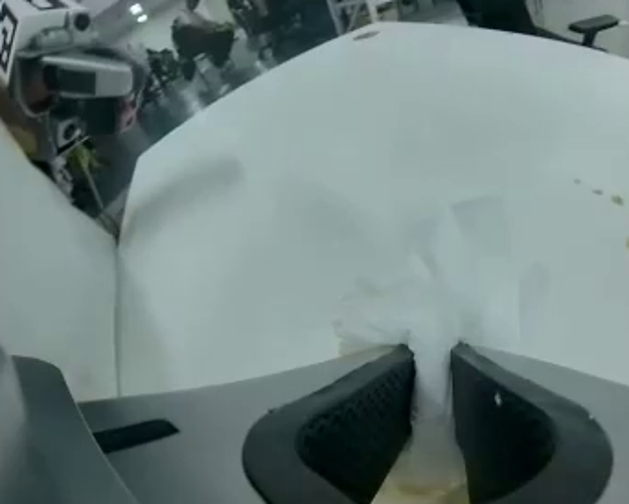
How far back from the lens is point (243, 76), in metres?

roughly 2.87 metres

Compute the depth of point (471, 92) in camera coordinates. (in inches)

roughly 8 inches

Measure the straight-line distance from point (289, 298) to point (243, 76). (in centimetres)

roughly 340 centimetres

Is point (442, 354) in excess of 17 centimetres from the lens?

no

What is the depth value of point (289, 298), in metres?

roughly 0.18 metres

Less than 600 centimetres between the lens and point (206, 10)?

yes

